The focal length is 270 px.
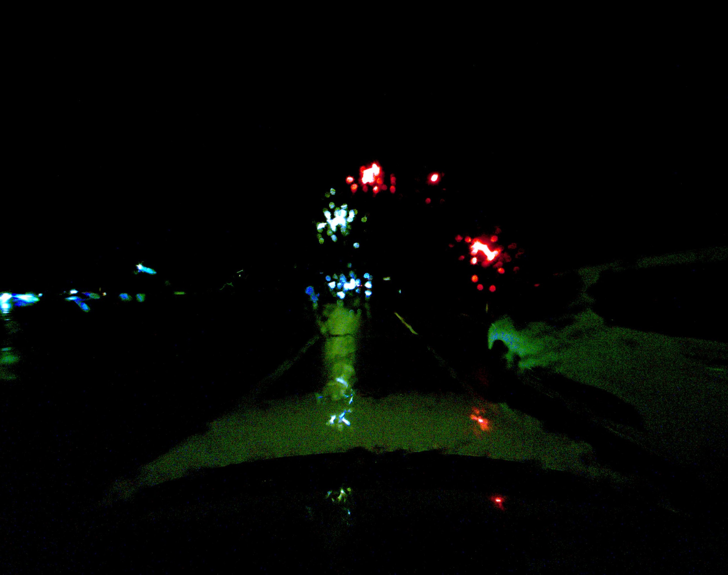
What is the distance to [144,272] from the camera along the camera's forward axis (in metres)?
38.1

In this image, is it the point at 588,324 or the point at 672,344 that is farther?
the point at 588,324

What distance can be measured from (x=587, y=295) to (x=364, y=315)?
11.6m

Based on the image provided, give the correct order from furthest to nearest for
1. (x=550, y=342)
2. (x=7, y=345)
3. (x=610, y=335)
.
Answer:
1. (x=7, y=345)
2. (x=550, y=342)
3. (x=610, y=335)

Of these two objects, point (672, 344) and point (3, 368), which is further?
point (3, 368)

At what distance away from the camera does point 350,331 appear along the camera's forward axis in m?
9.23

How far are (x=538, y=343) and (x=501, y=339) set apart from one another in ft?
3.18

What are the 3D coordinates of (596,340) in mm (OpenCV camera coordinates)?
(2047, 481, 2449)

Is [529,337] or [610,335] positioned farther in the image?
[529,337]

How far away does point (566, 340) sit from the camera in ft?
9.29

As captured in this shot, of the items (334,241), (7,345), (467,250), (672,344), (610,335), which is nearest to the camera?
(672,344)

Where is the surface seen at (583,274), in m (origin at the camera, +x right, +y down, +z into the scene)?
(2.18, -0.11, 2.77)

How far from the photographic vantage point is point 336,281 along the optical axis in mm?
32006

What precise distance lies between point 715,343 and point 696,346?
0.28 ft

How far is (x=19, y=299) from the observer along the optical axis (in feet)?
11.5

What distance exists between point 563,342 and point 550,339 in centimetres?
22

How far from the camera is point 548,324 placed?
3.12 m

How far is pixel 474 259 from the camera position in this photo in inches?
973

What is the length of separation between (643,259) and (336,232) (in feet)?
100.0

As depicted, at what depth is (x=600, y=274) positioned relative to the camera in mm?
2621

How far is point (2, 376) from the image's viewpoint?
3504mm

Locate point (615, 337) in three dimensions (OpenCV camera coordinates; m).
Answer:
(2.07, 0.43, 2.29)

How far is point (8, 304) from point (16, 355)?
655 mm
